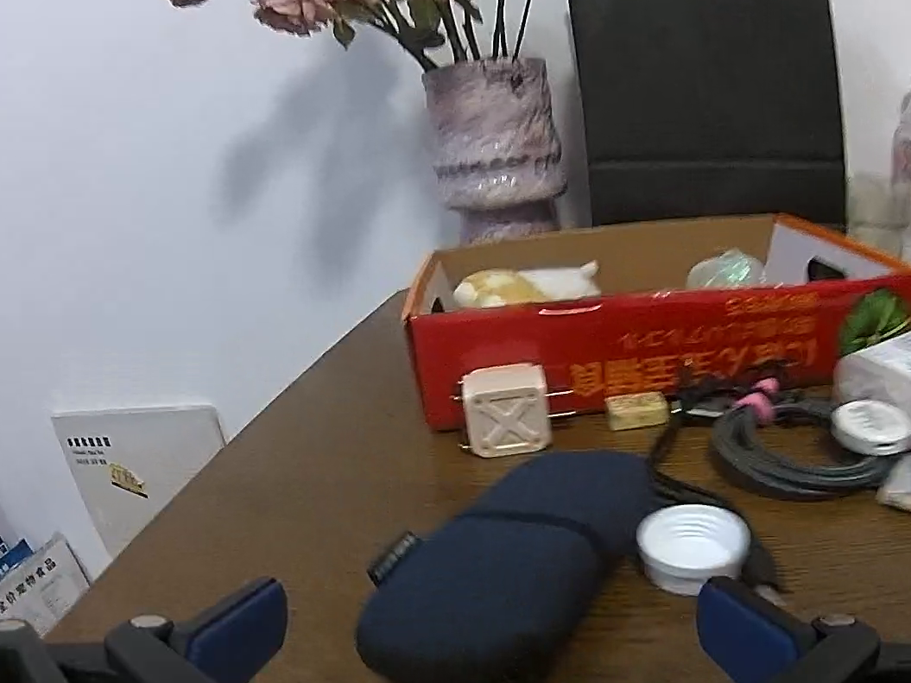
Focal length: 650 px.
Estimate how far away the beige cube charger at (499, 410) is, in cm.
33.3
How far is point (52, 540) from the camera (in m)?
1.16
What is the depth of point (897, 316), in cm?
34.2
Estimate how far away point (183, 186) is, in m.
0.76
